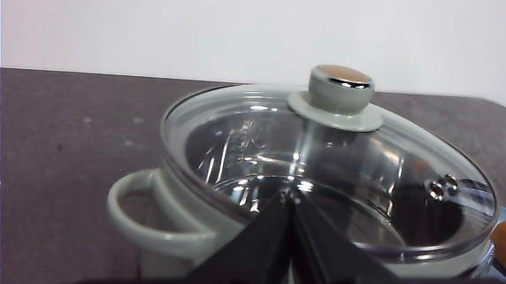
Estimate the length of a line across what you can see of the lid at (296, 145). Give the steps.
Actual span ≈ 24.1 cm
Edge pixels: (168, 111), (496, 199)
Apparent span = sqrt((496 - 168)^2 + (199 - 111)^2) = 340 px
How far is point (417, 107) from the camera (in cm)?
93.3
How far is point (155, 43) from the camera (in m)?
0.73
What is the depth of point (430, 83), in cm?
101.3
